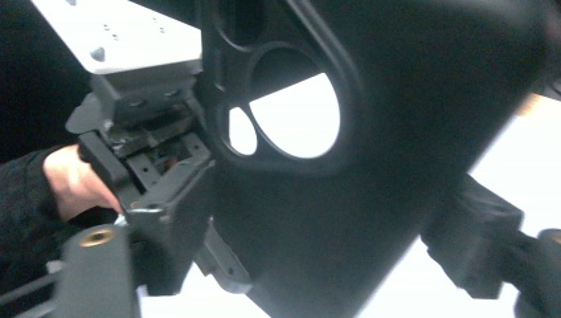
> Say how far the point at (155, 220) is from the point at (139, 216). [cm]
0.4cm
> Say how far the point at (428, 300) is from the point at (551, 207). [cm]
15.5cm
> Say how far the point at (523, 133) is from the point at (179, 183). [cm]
42.0cm
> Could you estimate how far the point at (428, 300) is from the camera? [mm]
228mm
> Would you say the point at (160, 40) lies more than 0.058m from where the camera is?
Yes
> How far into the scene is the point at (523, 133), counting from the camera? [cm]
34.5cm
